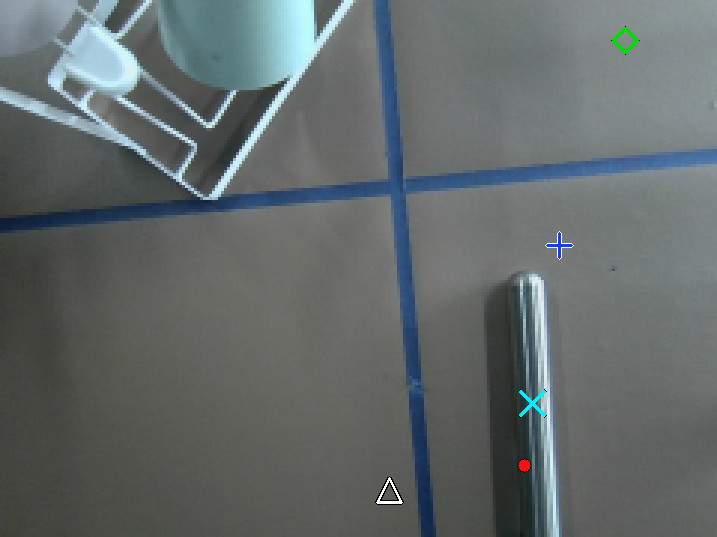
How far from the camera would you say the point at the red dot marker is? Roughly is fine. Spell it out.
thirty-four centimetres
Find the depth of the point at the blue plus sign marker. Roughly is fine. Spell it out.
thirty-four centimetres
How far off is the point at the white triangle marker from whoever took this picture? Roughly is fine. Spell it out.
thirty-six centimetres
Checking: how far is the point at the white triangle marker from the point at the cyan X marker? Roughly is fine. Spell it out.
eleven centimetres
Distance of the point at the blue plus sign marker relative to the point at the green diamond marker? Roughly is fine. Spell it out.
fourteen centimetres
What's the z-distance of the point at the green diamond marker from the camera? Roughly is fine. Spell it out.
thirty-four centimetres
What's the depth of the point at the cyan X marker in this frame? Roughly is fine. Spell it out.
thirty-four centimetres
